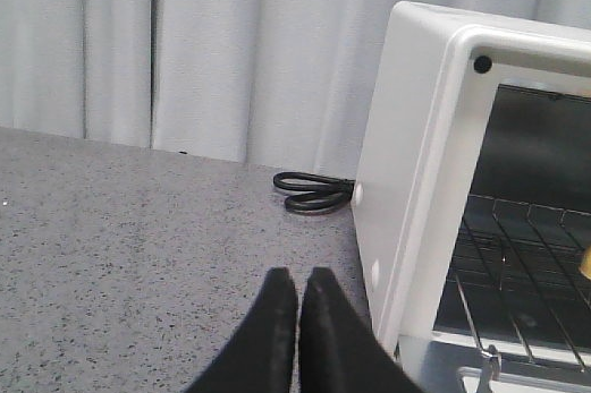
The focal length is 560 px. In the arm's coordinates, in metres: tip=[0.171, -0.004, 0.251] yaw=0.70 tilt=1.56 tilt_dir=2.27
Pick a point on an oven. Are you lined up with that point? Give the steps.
Oven: pixel (415, 186)
Where the gripper would land if lowered vertically: below the picture
Offset right in the picture ≈ 0.063 m
Offset up in the picture ≈ 0.157 m
Picture right, in the arm's axes = (cos(yaw), sin(yaw)) = (cos(0.70), sin(0.70)) = (0.765, 0.644)
Picture up, in the arm's axes = (-sin(yaw), cos(yaw)) = (-0.644, 0.765)
Move = offset right · picture right + offset up · picture up = 0.063 · (0.765, 0.644) + 0.157 · (-0.644, 0.765) = (-0.053, 0.161) m
Target = tip + move = (0.171, -0.004) + (-0.053, 0.161) = (0.118, 0.157) m
Distance to move = √((-0.053)² + 0.161²) = 0.169 m
Lined up (within 0.02 m)? 0.169 ≥ 0.02, so no
